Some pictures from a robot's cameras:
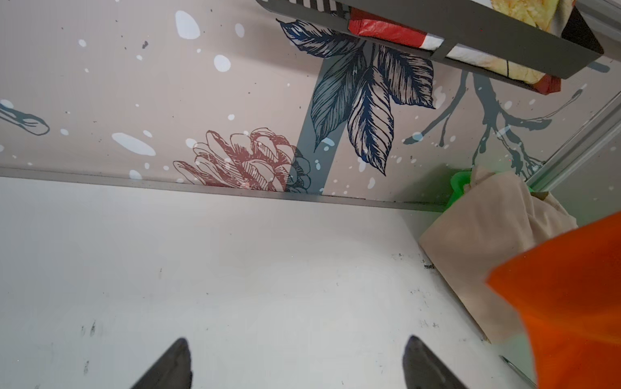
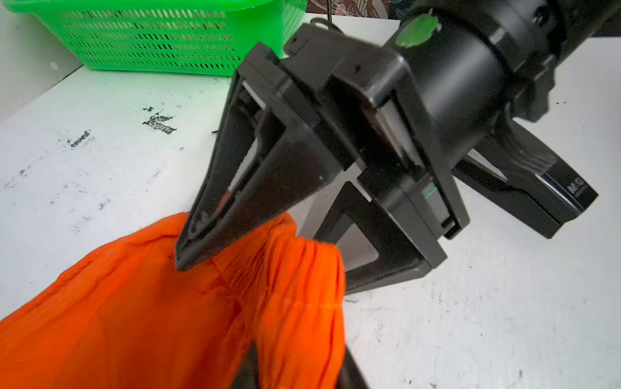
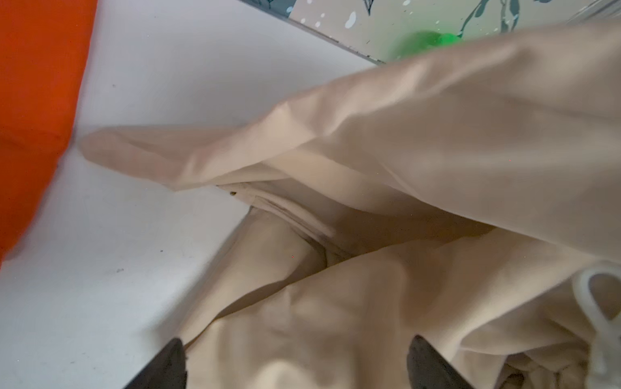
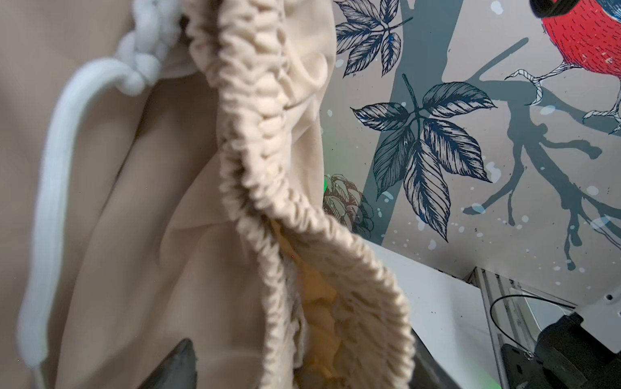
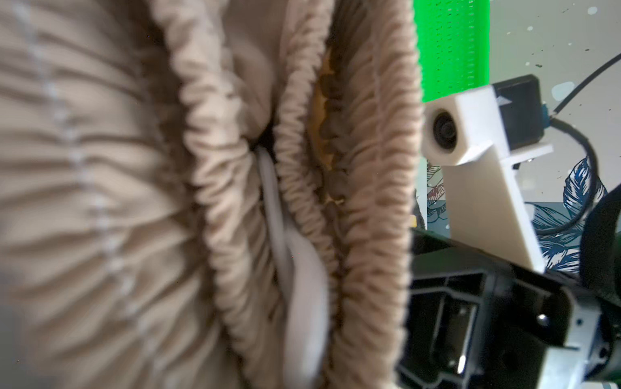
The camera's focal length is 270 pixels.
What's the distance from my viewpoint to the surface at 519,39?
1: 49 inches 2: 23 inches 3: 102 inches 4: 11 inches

2

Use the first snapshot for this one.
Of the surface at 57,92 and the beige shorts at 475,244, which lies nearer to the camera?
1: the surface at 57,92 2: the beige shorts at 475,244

1

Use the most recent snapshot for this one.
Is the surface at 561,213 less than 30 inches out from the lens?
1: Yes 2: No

1

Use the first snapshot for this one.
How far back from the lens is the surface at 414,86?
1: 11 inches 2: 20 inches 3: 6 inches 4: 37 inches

2

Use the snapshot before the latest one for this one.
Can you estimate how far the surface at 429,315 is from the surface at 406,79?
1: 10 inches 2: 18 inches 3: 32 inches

2

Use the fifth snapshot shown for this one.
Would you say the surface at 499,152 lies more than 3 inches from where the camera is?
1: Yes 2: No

1

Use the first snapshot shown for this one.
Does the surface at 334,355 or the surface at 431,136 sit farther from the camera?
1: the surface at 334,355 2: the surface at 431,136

2

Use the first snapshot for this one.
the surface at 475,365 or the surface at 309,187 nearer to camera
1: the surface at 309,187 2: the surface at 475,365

2

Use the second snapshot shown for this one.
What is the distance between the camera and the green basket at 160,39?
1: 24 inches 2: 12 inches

2

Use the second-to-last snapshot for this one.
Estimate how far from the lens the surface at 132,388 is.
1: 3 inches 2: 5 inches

2

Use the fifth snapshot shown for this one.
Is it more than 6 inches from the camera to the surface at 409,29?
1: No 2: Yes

1

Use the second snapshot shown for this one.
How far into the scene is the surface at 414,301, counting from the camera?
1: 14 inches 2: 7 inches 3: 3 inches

2

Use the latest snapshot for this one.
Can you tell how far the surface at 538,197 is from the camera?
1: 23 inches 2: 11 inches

1

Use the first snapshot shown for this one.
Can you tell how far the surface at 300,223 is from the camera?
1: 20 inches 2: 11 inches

1

